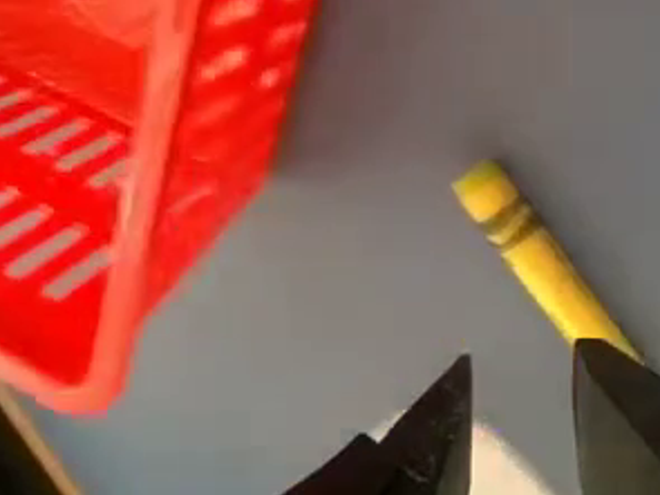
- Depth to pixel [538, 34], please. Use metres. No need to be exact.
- 0.12 metres
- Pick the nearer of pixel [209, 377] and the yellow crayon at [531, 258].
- the yellow crayon at [531, 258]
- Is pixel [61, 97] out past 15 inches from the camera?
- no
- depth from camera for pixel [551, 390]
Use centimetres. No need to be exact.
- 14 centimetres
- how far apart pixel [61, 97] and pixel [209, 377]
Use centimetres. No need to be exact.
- 7 centimetres
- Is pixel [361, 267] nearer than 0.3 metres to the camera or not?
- yes
